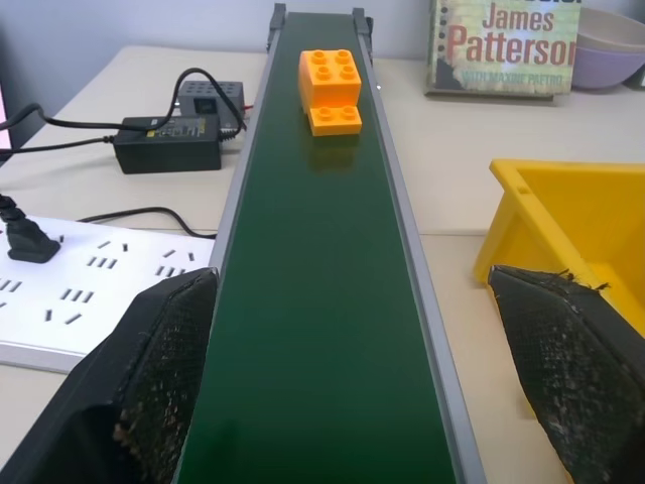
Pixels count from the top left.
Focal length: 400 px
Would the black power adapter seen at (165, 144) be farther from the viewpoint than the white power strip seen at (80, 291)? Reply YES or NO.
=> YES
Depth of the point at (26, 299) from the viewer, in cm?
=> 21.4 cm
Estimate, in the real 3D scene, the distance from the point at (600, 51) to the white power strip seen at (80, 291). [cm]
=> 61.6 cm
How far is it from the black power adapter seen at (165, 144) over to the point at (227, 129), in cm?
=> 8.6 cm
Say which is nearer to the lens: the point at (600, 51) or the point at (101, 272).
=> the point at (101, 272)
